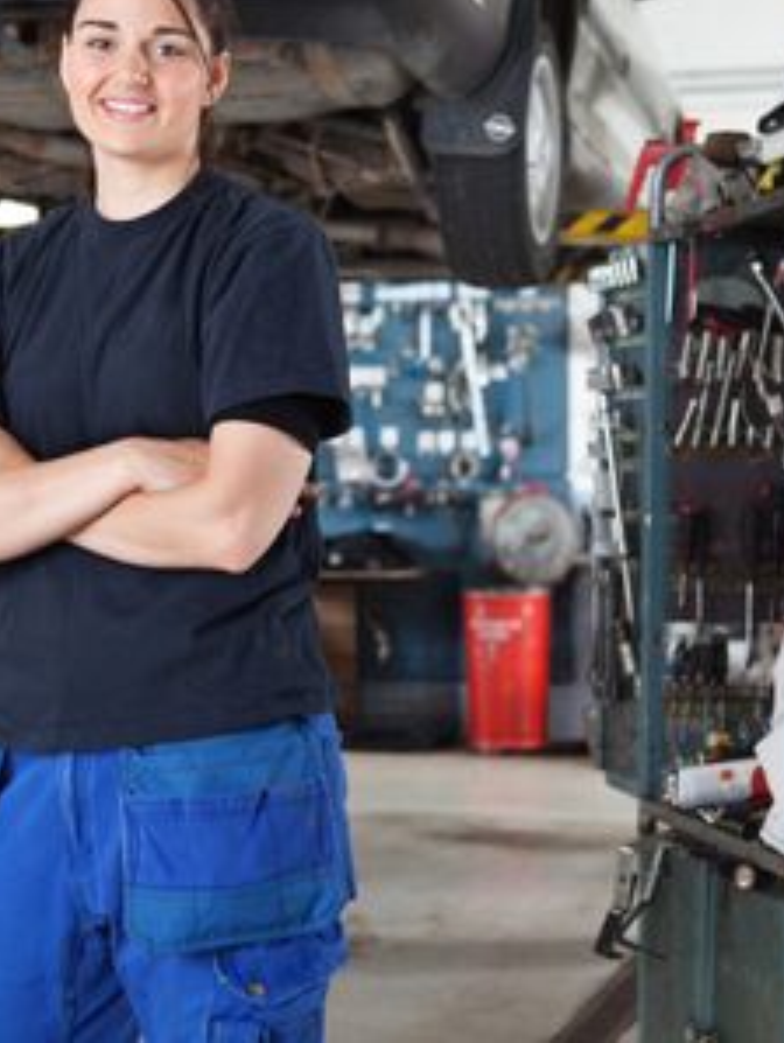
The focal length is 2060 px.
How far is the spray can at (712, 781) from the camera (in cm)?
318.0
